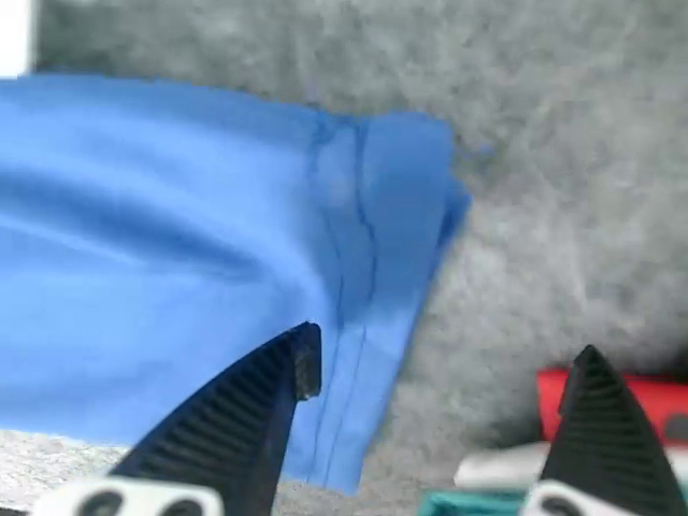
From the camera's point of view, which is nearer: pixel (354, 128) or pixel (130, 228)?
Pixel (354, 128).
Less than 20 centimetres between the lens and pixel (37, 187)? Yes or no?
Yes.
How far away does the blue shirt seen at (162, 215) sit from the point where this was shot? Round it. Spell it out.
Twelve centimetres.
Between pixel (40, 474) and pixel (462, 263), what's closest to the camera?
Pixel (462, 263).
Camera-to-pixel (276, 184) range? Round it. Spell it out.
Eleven centimetres.
